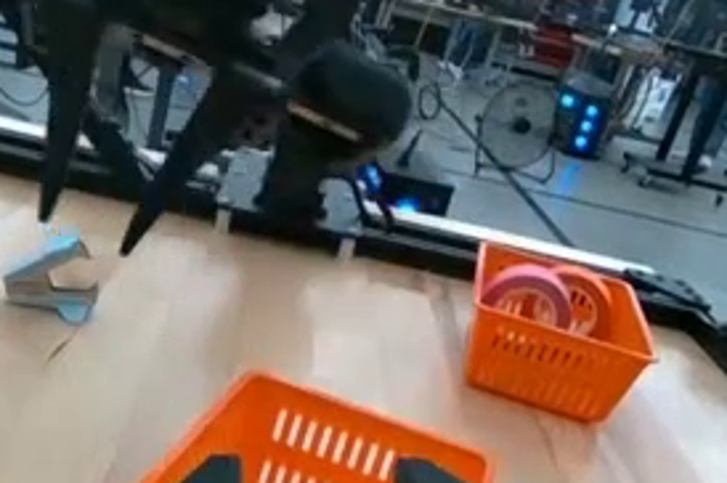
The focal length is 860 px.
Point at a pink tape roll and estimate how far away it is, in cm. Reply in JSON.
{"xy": [524, 290], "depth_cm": 58.5}
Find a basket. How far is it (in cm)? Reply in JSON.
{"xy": [563, 370], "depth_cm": 52.2}
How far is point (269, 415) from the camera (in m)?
0.379
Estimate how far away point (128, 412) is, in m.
0.435
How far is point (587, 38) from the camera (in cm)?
370.1
